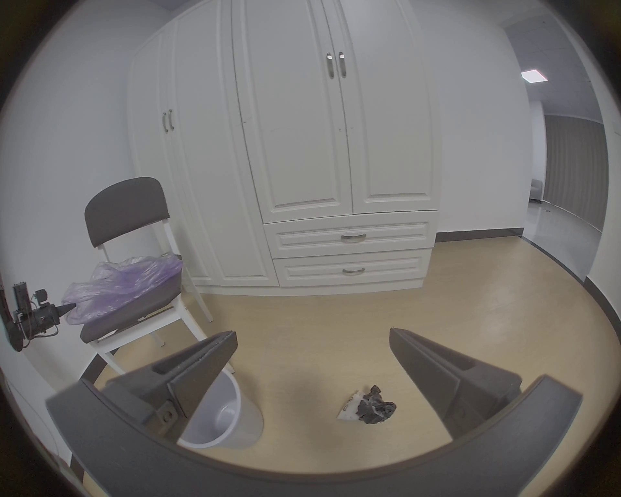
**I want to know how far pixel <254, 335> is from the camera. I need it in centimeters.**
Roughly 71.9cm.

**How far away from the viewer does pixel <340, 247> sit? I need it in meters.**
Roughly 0.751m.

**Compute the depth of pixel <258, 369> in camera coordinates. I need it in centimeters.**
Roughly 55.8cm.

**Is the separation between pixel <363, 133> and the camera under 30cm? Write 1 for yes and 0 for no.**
0

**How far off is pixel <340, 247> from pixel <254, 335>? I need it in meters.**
Roughly 0.581m.

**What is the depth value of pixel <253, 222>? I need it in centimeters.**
Roughly 74.3cm.

